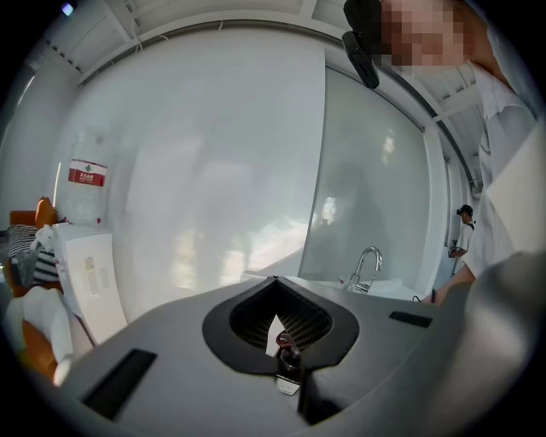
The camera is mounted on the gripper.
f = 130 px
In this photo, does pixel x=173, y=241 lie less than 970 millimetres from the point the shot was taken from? yes
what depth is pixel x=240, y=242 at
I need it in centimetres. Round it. Close to 53 centimetres.
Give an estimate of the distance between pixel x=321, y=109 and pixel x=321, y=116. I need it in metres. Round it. Approximately 0.05 metres.
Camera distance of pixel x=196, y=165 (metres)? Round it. That's 0.50 metres.
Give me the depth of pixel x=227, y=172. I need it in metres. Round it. Maybe 0.52 metres.
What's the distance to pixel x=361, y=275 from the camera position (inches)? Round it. It's 26 inches away.
